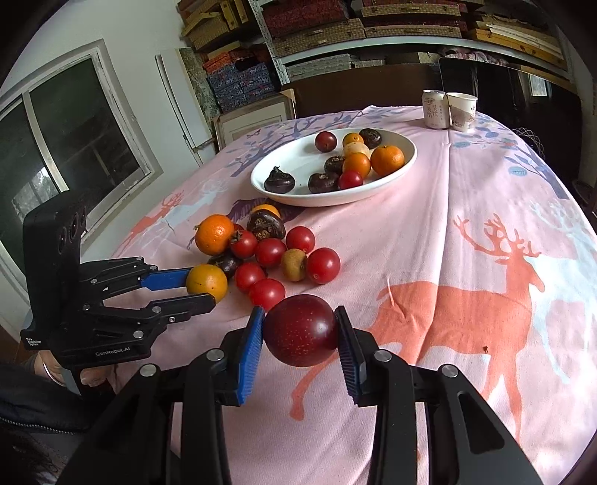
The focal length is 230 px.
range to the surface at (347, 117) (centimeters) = 57.1
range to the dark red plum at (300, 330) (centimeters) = 10.0
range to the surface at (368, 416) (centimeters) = 10.7
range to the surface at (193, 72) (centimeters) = 115.3
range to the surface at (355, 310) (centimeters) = 17.0
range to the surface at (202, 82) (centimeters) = 125.5
